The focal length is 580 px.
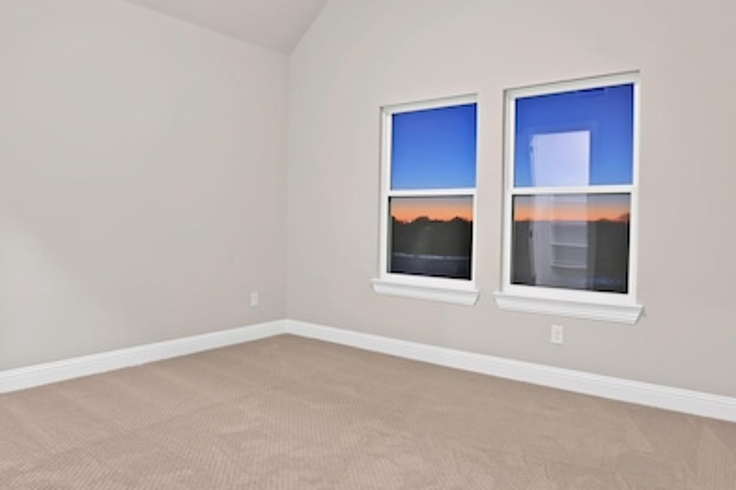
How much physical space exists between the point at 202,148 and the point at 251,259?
3.49 ft

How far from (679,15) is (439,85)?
1.53 meters

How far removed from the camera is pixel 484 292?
426 centimetres

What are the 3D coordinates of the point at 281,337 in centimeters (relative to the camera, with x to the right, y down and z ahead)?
(-80, 83, 515)

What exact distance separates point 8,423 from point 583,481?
279 centimetres

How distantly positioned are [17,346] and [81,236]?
796 millimetres

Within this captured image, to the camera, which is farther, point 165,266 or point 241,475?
point 165,266

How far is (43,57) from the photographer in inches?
134

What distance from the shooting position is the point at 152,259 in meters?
4.16

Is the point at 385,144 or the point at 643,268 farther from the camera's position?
the point at 385,144

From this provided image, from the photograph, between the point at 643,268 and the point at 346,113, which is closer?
the point at 643,268

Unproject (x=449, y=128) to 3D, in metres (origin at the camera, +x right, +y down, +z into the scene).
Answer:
(0.61, -0.91, 4.55)

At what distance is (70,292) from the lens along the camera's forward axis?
3.62 metres

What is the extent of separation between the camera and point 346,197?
4945mm

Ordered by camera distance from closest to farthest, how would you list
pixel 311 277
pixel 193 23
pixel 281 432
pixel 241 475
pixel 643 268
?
1. pixel 241 475
2. pixel 281 432
3. pixel 643 268
4. pixel 193 23
5. pixel 311 277

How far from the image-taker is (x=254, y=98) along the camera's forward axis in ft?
16.2

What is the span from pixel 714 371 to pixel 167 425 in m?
3.04

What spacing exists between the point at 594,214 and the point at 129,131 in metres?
3.22

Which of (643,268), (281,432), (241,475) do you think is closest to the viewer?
(241,475)

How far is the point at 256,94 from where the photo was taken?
195 inches

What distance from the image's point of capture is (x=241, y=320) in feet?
16.2

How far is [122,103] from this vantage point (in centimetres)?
388

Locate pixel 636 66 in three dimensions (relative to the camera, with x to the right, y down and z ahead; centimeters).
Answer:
(158, -107, 365)
